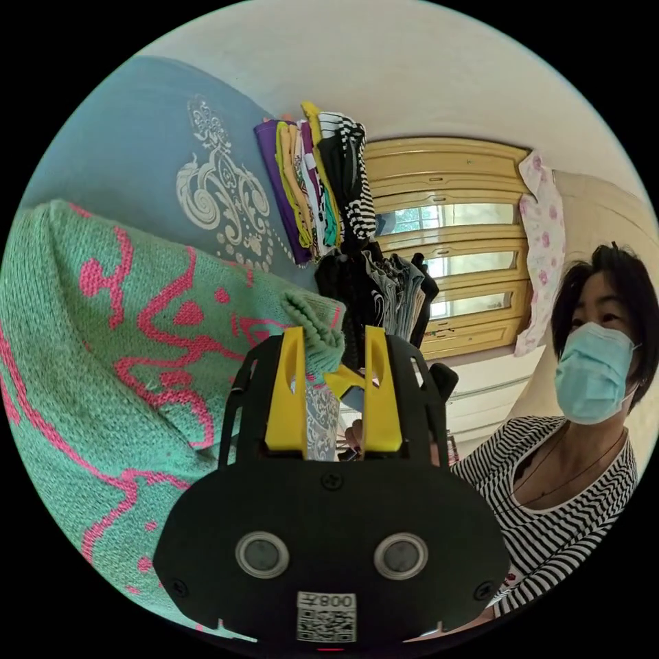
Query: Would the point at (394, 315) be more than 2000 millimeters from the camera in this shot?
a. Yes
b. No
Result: b. No
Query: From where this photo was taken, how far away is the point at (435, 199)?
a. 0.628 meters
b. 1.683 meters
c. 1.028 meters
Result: c. 1.028 meters
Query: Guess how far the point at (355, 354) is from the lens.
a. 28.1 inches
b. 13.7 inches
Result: a. 28.1 inches
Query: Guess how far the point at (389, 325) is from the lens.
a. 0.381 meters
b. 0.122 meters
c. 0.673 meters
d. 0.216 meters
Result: c. 0.673 meters
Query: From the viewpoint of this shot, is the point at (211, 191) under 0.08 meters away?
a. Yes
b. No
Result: b. No
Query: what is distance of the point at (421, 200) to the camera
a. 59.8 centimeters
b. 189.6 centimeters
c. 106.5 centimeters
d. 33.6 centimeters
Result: c. 106.5 centimeters
